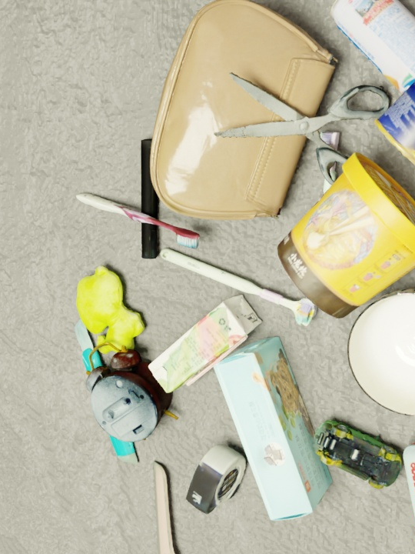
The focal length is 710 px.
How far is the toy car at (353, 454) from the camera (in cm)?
72.0
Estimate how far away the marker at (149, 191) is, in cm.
77.9
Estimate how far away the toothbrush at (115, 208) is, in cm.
77.4
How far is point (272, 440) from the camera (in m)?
0.706
